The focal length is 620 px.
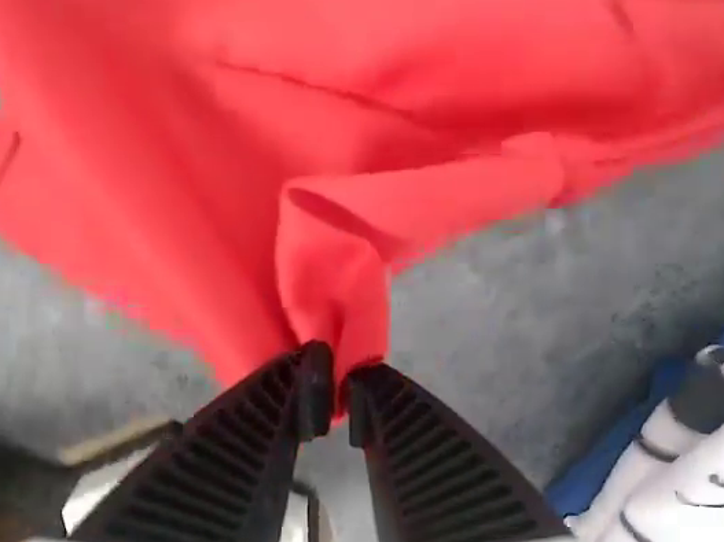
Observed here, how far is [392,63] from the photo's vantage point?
0.18 metres

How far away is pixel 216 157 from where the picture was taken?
0.611ft

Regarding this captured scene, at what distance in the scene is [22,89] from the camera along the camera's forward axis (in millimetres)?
172

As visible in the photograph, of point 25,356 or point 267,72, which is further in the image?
point 25,356

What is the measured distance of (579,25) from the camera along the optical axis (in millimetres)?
170

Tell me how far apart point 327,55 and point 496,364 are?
128 mm

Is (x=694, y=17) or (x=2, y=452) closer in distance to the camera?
(x=694, y=17)

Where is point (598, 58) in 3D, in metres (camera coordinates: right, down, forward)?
(0.067, -0.060, 0.172)

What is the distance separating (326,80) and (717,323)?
0.16 meters

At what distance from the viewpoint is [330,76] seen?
0.595ft

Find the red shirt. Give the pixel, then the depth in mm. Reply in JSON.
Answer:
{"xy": [342, 126], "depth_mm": 184}

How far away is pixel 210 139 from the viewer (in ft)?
0.61

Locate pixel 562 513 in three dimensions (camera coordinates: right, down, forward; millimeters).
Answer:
(79, 96, 244)

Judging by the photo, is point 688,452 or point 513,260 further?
point 513,260

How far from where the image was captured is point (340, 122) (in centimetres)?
18.4

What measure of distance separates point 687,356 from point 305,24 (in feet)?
0.59

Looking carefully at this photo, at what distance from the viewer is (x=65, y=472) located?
271 millimetres

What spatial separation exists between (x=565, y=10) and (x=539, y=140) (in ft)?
0.12
